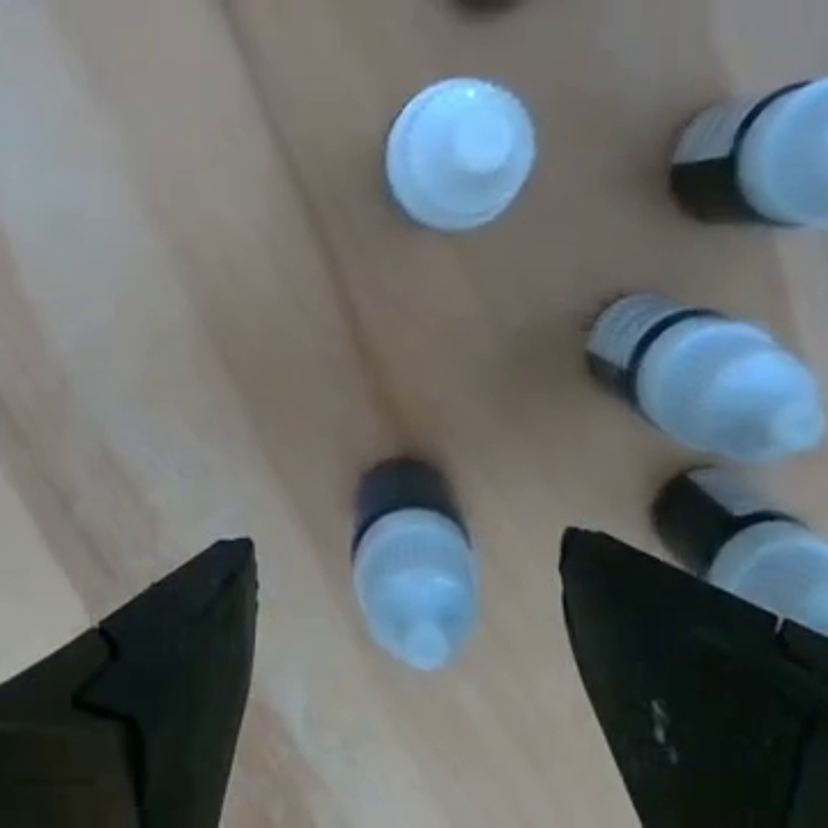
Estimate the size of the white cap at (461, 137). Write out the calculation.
True span ≈ 1.6 cm
Edge pixels: (461, 79), (461, 228)
Apparent span = 228 − 79 = 149 px
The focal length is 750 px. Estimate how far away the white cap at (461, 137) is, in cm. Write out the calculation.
Distance from the camera = focal length × true span / apparent span = 750 × 1.6 / 149 = 8.1 cm
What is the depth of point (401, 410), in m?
0.13
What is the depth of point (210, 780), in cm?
8.3
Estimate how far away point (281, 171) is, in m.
0.12
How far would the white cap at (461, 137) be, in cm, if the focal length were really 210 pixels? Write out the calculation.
Distance from the camera = focal length × true span / apparent span = 210 × 1.6 / 149 = 2.3 cm
